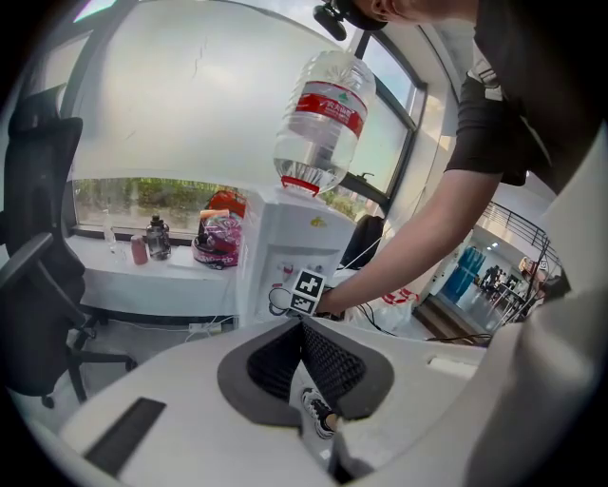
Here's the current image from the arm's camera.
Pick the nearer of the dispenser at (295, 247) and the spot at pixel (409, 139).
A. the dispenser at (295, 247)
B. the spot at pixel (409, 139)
A
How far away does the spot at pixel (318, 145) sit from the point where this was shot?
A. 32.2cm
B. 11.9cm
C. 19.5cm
A
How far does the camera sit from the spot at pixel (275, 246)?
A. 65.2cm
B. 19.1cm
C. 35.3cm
C
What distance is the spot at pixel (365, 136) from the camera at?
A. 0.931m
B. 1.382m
A
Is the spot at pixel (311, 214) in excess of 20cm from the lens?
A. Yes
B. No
A
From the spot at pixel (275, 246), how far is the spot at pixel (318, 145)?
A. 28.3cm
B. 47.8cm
A
